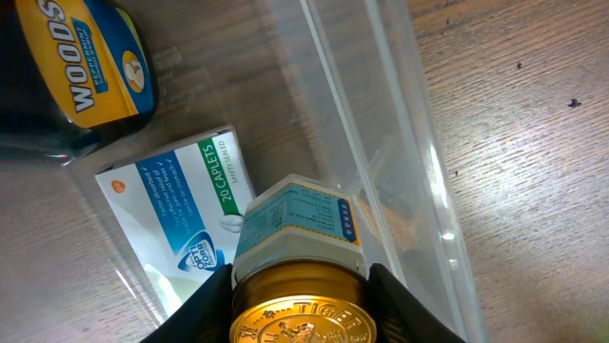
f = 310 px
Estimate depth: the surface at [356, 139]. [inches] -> 5.9 inches
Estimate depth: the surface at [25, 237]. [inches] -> 5.7 inches
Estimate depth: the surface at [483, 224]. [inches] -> 6.7 inches
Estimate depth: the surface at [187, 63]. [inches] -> 5.2 inches
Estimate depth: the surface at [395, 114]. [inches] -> 5.8 inches
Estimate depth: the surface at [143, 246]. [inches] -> 5.1 inches
